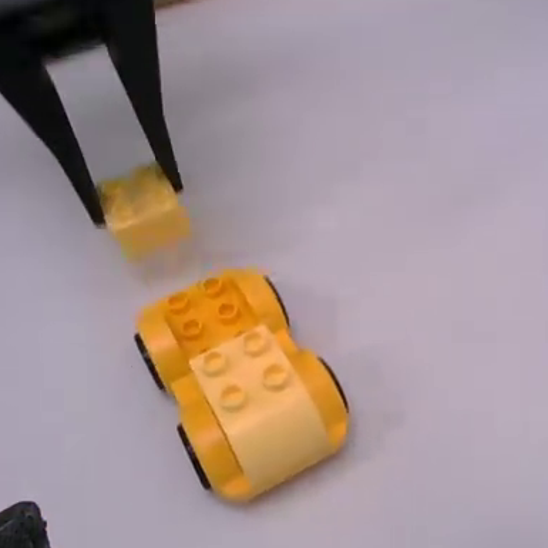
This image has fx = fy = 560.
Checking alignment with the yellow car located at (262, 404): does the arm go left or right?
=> Left!
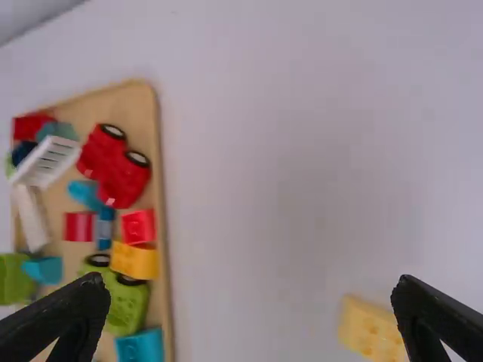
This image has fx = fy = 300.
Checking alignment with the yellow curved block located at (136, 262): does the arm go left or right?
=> Left!
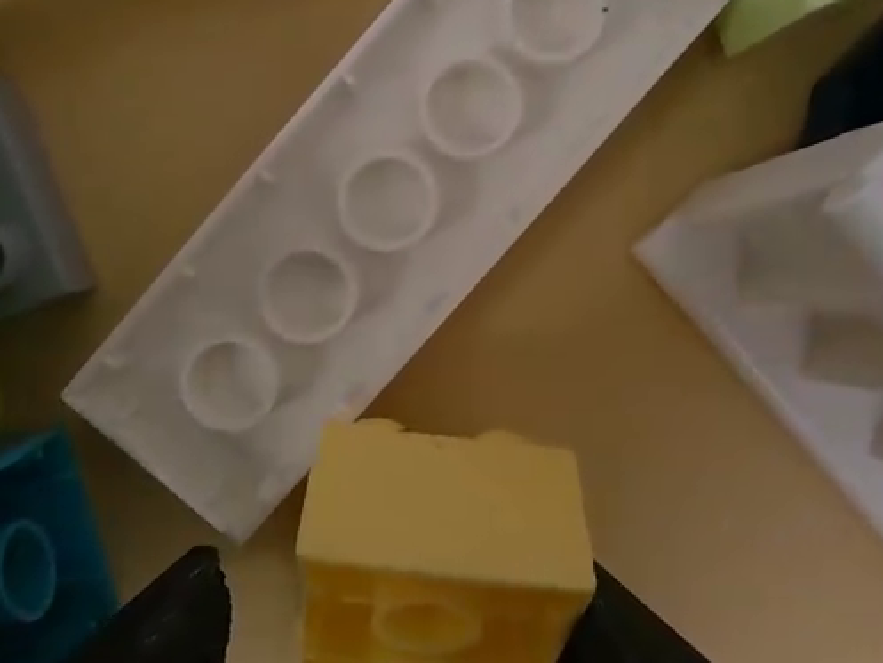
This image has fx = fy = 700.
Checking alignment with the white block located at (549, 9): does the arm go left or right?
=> Right!
